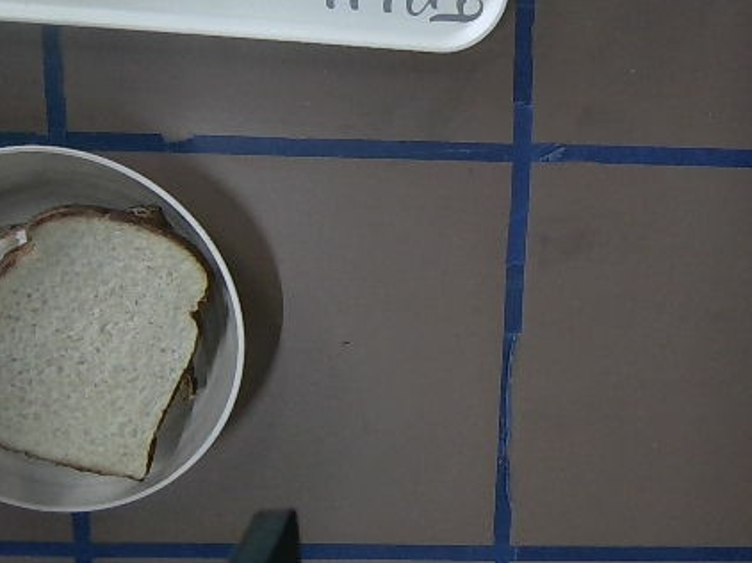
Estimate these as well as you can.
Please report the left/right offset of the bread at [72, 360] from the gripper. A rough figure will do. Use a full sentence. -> The lateral offset of the bread at [72, 360] from the gripper fingertips is 0.23 m left.
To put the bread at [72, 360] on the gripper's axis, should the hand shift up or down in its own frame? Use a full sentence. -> In the gripper's own frame, pointing straight at the bread at [72, 360] requires the gripper to move down.
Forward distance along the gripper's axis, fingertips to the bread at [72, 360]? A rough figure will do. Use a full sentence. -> Only counting the approach direction, the bread at [72, 360] is forward of the fingertip plane by 0.27 m.
